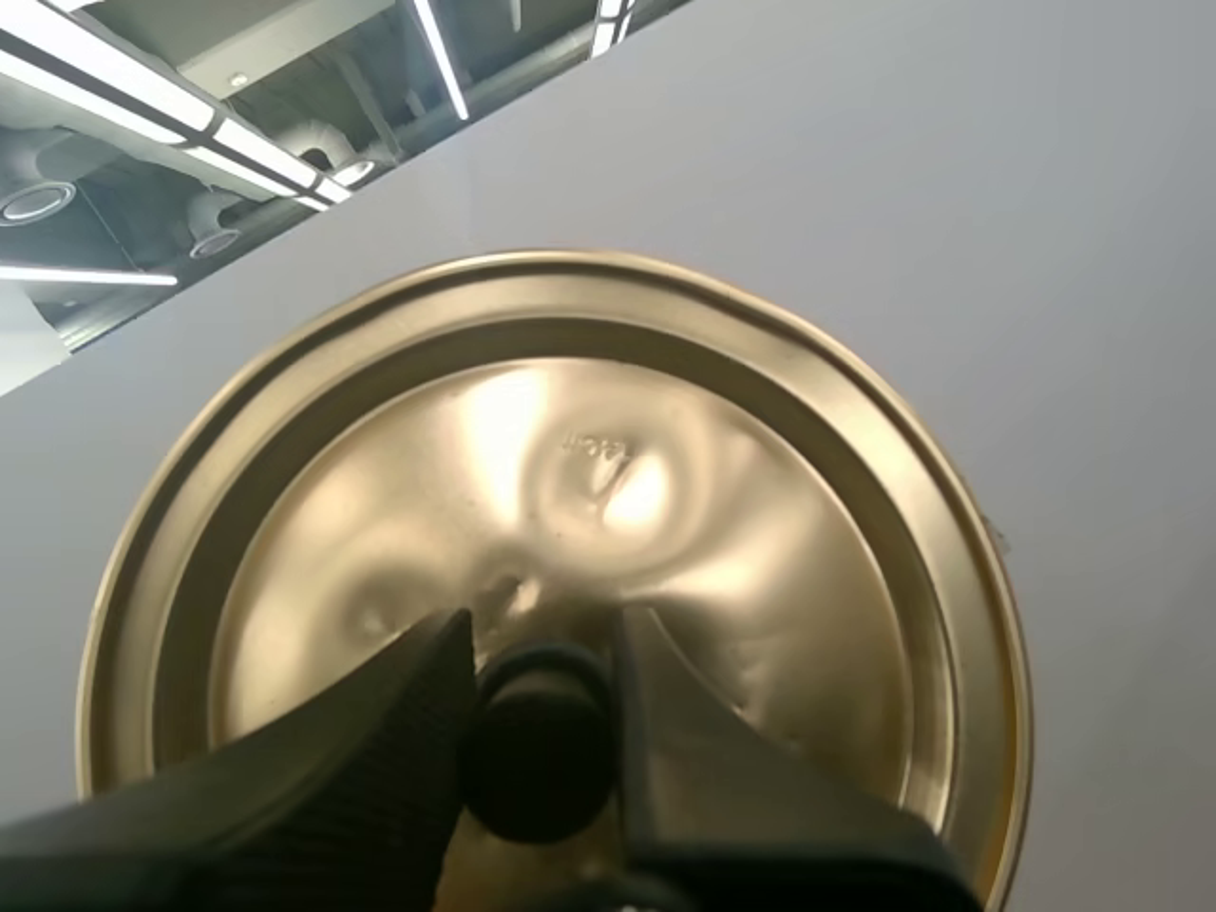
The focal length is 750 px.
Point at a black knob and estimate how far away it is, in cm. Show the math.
Location: (538, 751)
Endpoints: (538, 648), (538, 842)
Size in the image = 842 - 648 = 194 px
Actual size ≈ 2.9 cm
Distance = focal length · actual size / size in the image = 750 · 2.9 / 194 = 11.2 cm
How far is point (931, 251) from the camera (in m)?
0.351
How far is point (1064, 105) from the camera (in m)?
0.350
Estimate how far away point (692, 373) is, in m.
0.142
